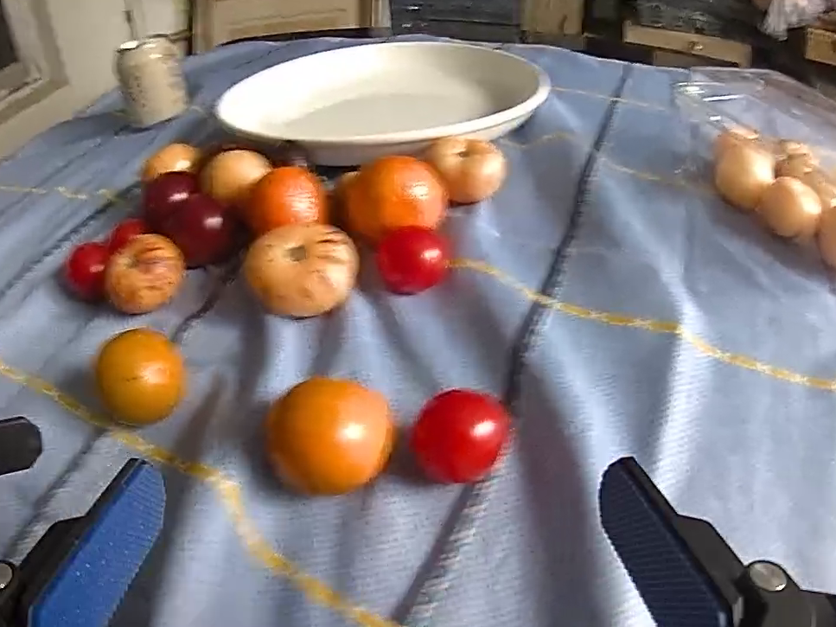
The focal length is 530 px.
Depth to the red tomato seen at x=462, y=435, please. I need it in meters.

0.162

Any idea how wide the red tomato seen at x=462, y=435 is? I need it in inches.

1.3

